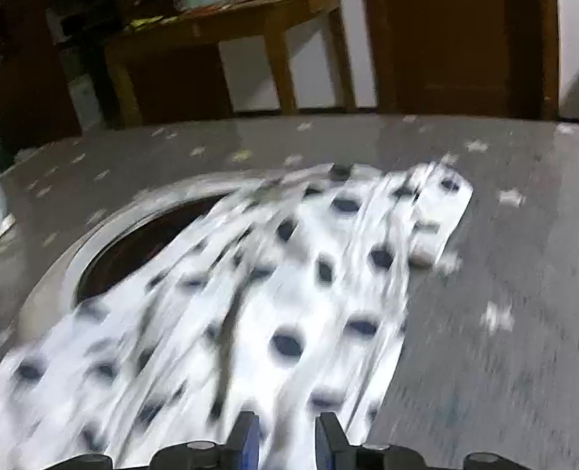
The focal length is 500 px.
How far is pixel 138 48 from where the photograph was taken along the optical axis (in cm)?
178.2

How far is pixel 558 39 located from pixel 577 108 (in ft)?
1.102

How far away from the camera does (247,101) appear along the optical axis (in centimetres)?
265.1

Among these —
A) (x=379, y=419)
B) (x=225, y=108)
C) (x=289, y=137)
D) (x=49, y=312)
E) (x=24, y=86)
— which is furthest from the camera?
(x=24, y=86)

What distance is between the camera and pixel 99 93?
150.35 inches

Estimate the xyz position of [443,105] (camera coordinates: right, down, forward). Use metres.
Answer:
(0.792, -0.691, 2.433)

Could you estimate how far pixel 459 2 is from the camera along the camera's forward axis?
6.962 feet

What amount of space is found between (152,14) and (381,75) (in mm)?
1321

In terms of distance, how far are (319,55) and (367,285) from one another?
2247 millimetres

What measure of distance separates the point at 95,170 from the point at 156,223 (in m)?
0.239

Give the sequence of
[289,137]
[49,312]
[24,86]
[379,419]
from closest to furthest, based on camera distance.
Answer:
[379,419], [49,312], [289,137], [24,86]

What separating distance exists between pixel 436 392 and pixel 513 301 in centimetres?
9.5

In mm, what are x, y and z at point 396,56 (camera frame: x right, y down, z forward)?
(520, -889, 2284)

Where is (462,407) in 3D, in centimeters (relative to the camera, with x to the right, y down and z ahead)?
(9.3, 9.0, 24.1)

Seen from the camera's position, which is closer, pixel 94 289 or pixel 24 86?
pixel 94 289

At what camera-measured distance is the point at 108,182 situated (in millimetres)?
621

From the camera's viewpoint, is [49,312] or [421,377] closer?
[421,377]

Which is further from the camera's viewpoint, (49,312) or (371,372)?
(49,312)

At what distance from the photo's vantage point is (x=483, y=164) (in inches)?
19.05

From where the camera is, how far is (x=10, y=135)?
3.527m

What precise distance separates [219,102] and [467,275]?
100.56 inches

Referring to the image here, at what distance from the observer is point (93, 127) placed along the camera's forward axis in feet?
12.093

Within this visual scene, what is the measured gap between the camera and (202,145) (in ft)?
2.194
